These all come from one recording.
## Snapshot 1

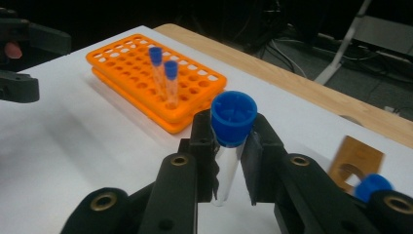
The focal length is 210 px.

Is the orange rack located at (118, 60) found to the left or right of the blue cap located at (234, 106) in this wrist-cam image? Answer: left
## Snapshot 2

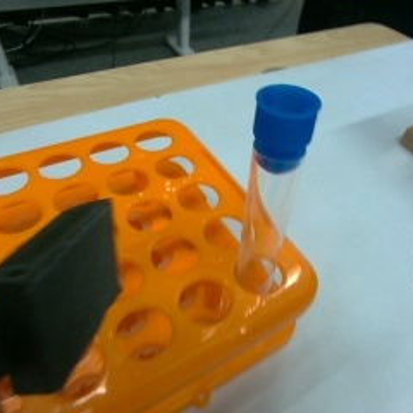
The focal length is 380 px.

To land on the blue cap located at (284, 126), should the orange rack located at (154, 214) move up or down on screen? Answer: up
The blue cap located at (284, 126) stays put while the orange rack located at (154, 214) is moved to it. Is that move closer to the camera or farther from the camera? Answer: closer
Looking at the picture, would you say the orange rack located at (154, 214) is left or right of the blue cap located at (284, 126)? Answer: left
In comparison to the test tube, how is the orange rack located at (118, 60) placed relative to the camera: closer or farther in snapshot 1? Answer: farther
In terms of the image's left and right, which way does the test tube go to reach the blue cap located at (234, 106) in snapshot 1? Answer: right
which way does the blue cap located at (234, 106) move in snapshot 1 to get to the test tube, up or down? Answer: up
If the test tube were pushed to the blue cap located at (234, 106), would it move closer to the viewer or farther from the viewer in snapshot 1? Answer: closer
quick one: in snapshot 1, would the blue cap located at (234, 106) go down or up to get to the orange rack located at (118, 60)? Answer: up
